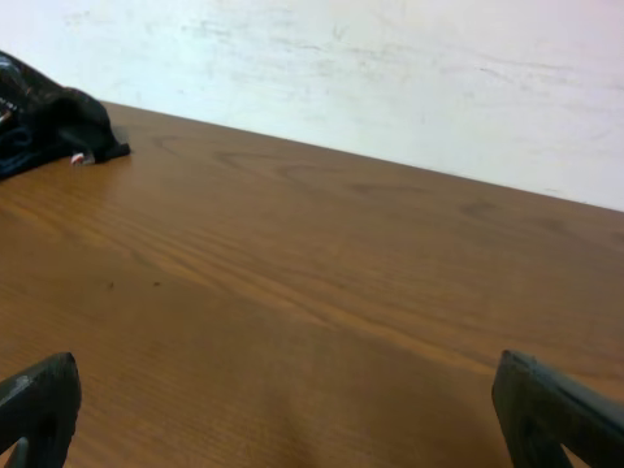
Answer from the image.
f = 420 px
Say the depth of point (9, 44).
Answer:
29.9 inches.
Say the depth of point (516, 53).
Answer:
19.6 inches.
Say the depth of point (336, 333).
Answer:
13.1 inches.
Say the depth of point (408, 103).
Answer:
22.3 inches.
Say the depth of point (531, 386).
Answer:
3.4 inches.
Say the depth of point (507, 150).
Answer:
21.8 inches.
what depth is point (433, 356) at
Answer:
12.7 inches.
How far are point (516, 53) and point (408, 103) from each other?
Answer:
5.2 inches.
